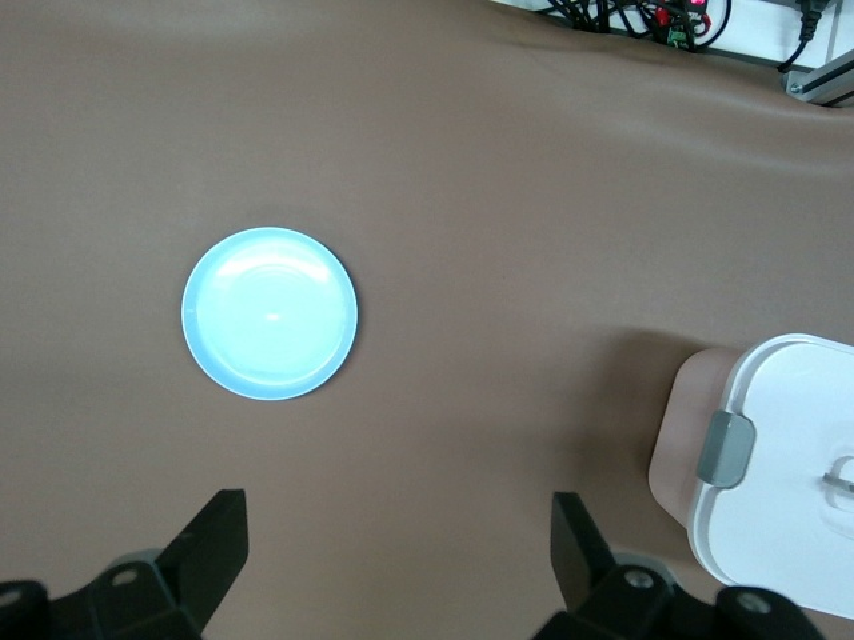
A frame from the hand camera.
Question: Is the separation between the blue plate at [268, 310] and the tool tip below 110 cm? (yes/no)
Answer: Yes

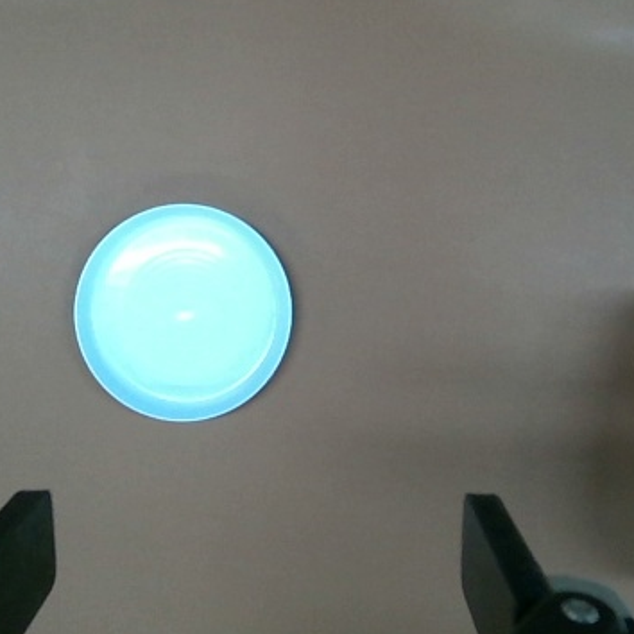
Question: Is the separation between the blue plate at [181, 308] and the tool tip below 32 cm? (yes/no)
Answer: No

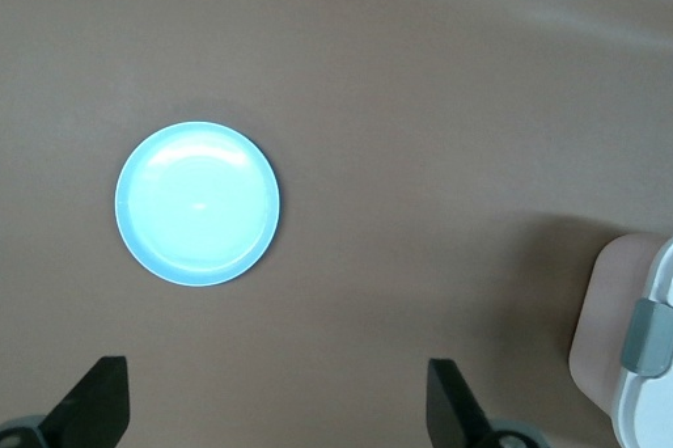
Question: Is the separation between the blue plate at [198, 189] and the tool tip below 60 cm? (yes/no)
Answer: Yes

